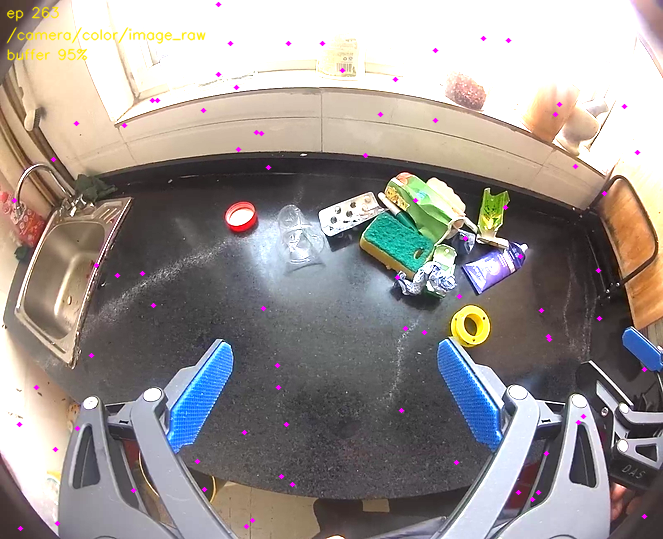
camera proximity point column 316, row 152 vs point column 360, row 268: Point column 360, row 268
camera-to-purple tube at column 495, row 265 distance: 0.36 metres
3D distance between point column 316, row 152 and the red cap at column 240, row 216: 0.18 metres
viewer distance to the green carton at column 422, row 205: 0.35 metres
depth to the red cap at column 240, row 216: 0.39 metres
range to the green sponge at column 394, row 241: 0.35 metres
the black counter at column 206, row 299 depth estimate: 0.34 metres
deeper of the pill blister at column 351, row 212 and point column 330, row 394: The pill blister at column 351, row 212
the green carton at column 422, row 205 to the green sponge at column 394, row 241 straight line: 0.07 metres
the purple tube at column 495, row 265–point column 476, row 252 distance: 0.04 metres
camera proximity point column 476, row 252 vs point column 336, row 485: Point column 336, row 485
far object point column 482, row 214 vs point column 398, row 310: Point column 482, row 214
